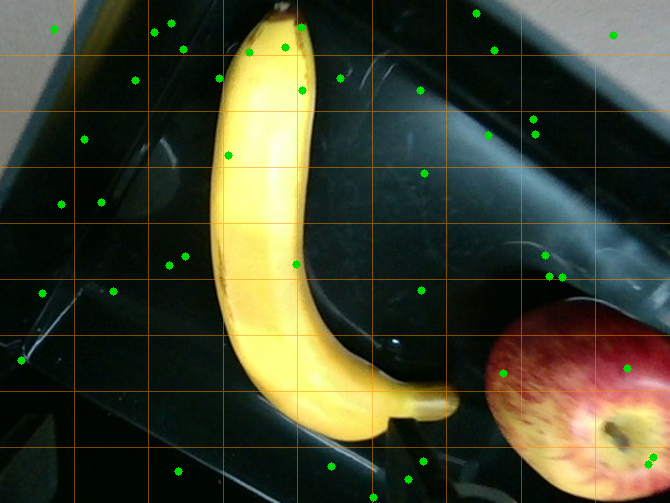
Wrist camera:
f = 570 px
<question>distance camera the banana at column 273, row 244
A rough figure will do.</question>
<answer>212 mm.</answer>
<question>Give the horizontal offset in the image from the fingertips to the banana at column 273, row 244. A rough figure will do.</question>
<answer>Right by 17 mm.</answer>
